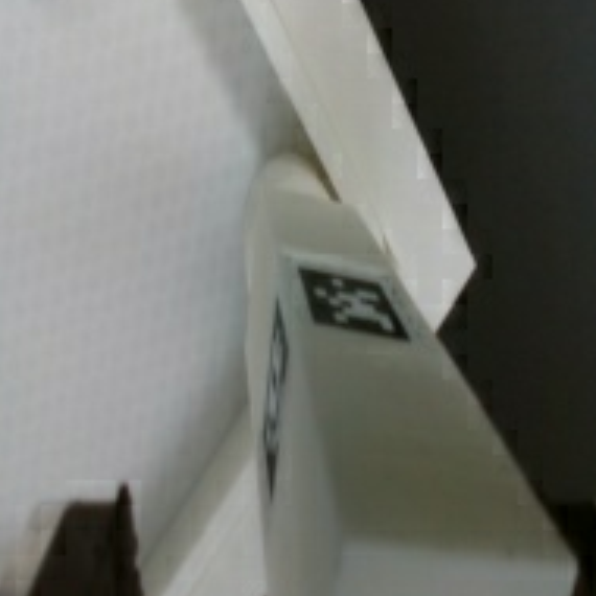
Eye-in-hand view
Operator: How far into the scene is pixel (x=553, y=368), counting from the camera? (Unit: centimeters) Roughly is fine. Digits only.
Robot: 23
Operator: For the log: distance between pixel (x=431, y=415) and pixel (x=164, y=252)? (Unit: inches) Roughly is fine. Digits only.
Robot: 5
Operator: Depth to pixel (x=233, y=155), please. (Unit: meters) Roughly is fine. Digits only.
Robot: 0.18
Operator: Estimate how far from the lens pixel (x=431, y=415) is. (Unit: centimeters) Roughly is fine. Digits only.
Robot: 8
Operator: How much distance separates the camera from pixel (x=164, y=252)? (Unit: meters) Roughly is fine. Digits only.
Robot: 0.19
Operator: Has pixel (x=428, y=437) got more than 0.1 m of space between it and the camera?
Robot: No.
